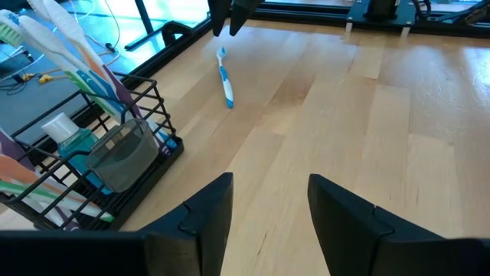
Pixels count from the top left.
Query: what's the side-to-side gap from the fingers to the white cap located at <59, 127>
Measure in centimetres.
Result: 18.6 centimeters to the left
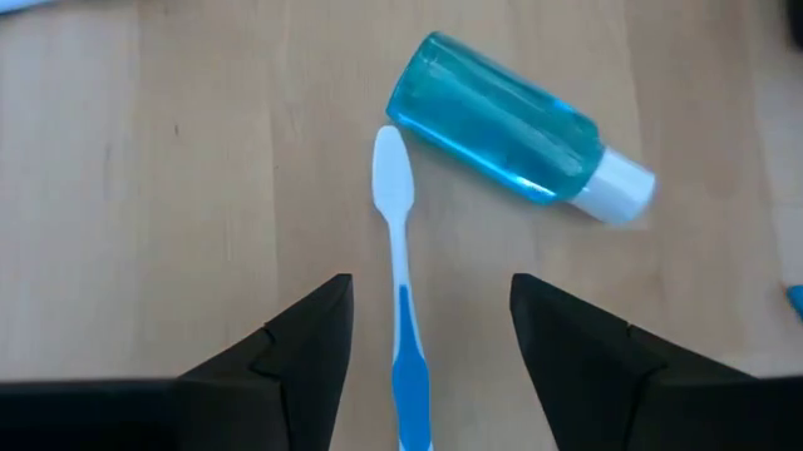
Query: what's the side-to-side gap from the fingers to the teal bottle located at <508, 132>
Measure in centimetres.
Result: 2.5 centimeters to the right
